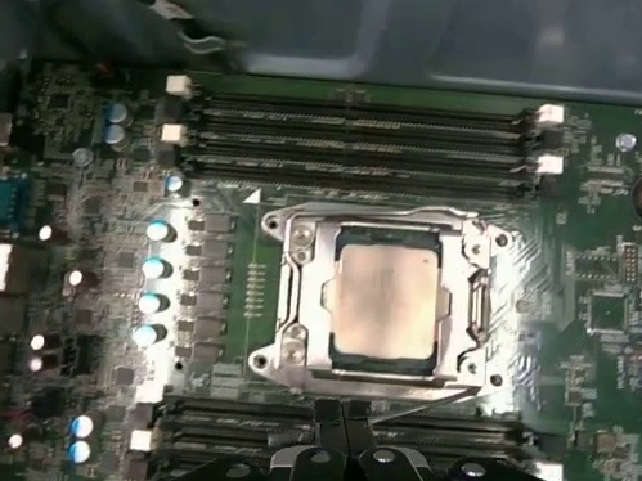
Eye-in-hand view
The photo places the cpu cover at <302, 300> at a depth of 201 mm.
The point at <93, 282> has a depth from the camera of 200 mm.
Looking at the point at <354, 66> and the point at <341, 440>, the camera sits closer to the point at <341, 440>.
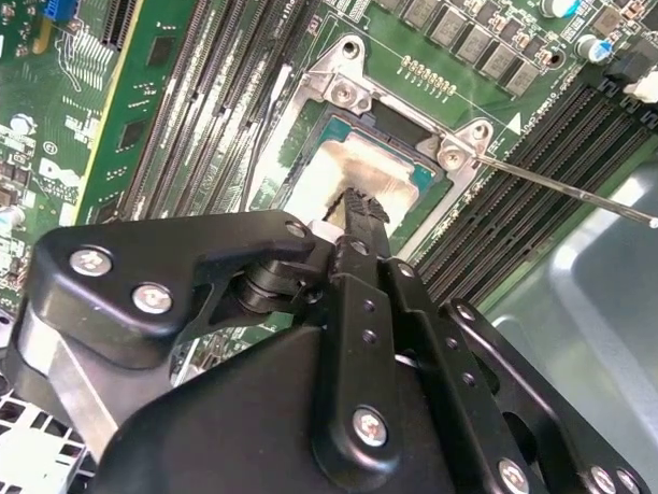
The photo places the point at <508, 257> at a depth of 186 mm.
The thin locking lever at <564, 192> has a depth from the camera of 163 mm.
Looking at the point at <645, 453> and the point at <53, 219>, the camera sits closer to the point at <645, 453>.
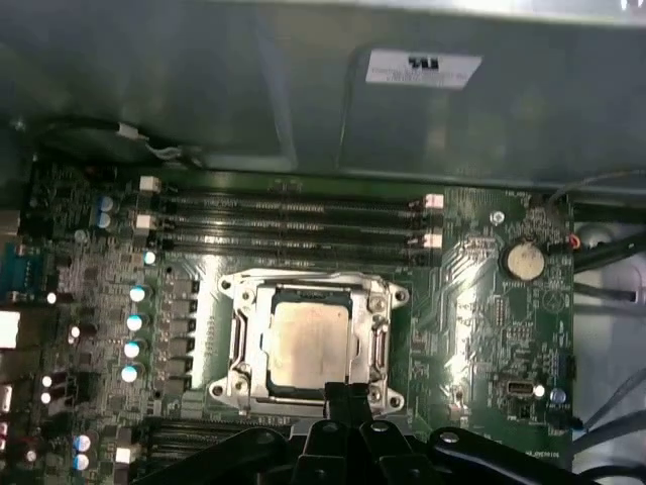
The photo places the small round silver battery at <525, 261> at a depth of 213 mm.
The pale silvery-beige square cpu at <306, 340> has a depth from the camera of 206 mm.
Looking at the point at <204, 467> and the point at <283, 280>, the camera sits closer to the point at <204, 467>.
